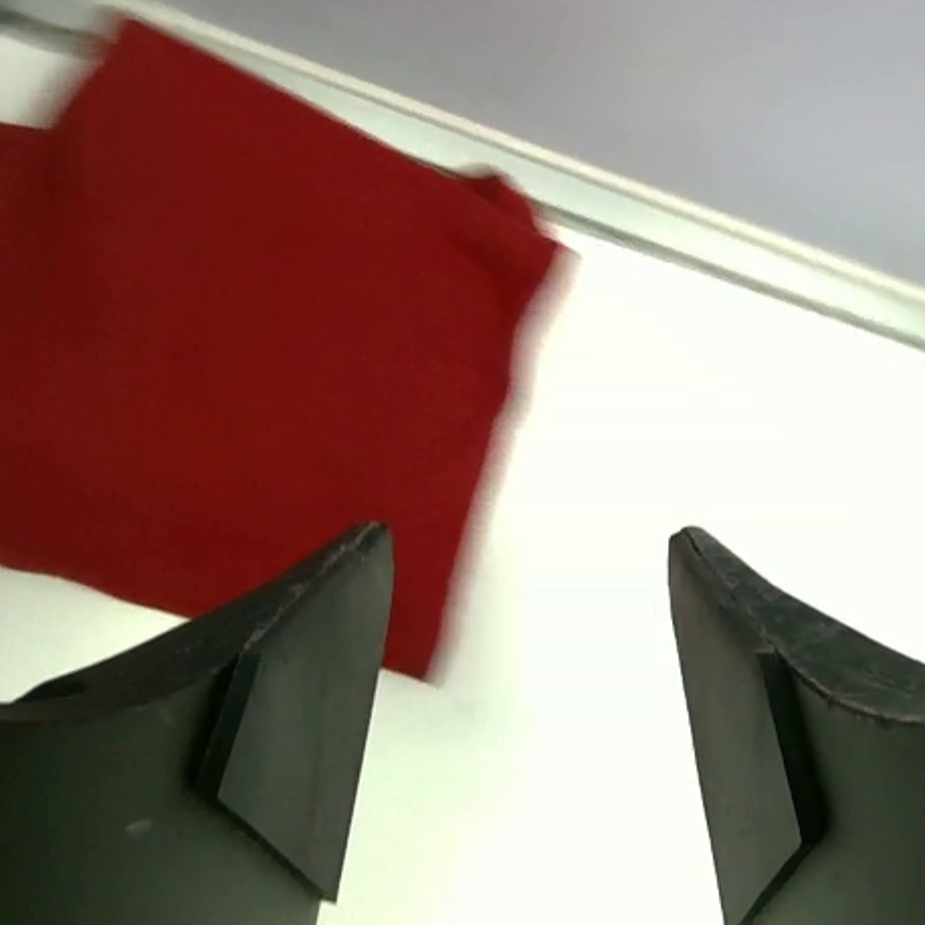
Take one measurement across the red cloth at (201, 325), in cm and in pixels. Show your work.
True size ≈ 22.6 cm
Edges: (124, 596), (270, 90)
Apparent size = sqrt((270 - 124)^2 + (596 - 90)^2) = 527 px
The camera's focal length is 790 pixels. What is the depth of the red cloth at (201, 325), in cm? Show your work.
Depth = focal length * true size / apparent size = 790 * 22.6 / 527 = 33.9 cm
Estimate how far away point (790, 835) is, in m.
0.070
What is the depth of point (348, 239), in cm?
35.4
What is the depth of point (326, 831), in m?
0.105
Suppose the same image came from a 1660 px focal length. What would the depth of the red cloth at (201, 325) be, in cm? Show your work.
Depth = focal length * true size / apparent size = 1660 * 22.6 / 527 = 71.2 cm
